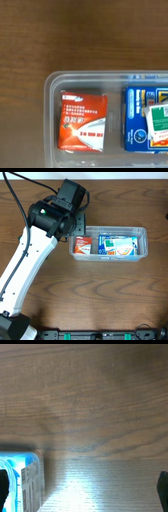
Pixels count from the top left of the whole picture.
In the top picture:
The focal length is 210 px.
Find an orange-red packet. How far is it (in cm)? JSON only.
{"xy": [83, 120], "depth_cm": 31.1}
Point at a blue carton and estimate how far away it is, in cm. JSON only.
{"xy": [137, 128], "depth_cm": 32.6}
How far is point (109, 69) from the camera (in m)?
0.35
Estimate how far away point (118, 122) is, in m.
0.35
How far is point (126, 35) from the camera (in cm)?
35.5
